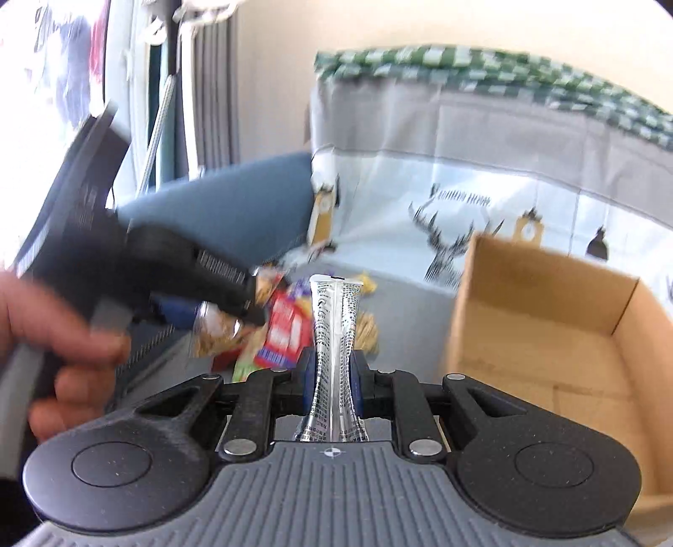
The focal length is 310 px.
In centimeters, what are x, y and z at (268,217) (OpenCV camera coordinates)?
(-10.1, -10.1, 47.5)

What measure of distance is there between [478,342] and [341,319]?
286mm

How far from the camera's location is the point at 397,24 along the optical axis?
615 millimetres

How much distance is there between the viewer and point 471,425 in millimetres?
63

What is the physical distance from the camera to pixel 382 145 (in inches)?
23.71

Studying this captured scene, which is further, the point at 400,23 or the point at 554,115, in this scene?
the point at 400,23

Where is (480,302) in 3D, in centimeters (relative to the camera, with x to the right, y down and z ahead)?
(21.0, 2.9, 41.5)

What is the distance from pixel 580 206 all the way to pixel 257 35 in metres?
1.027

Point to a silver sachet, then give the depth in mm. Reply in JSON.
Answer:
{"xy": [334, 332], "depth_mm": 119}

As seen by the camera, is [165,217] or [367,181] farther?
[367,181]

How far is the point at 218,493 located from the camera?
42mm

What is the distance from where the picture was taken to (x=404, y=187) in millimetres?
605

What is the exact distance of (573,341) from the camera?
33.4 centimetres

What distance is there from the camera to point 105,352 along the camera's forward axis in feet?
0.395

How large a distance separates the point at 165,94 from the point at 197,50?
251mm

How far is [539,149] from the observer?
48.1cm

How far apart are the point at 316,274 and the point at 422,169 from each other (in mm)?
301

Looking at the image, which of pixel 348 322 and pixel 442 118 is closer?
pixel 348 322
